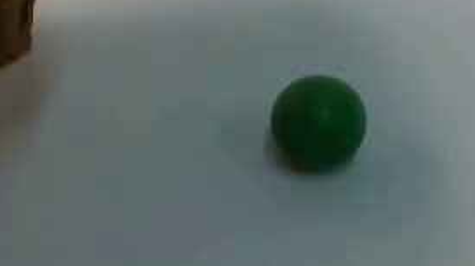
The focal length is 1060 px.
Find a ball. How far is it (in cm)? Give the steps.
Pixel: (317, 124)
Opposite edges: (270, 123), (366, 123)
Apparent size = 366 - 270 = 96 px
Real size ≈ 4.4 cm
Depth = focal length × real size / apparent size = 1060 × 4.4 / 96 = 48.6 cm
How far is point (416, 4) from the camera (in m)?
0.58
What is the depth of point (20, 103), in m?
0.54
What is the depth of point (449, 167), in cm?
50.1
